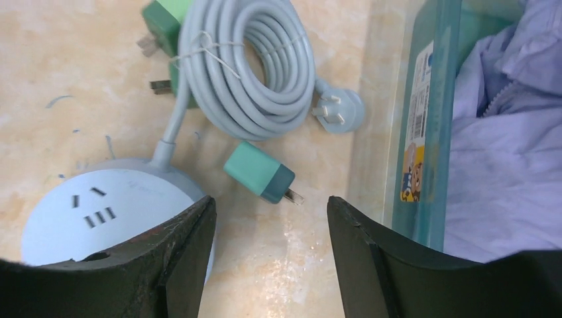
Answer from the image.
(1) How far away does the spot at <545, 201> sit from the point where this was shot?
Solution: About 0.193 metres
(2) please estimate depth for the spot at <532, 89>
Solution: About 0.223 metres
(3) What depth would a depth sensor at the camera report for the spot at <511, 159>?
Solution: About 0.206 metres
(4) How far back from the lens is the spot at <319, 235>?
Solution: About 0.238 metres
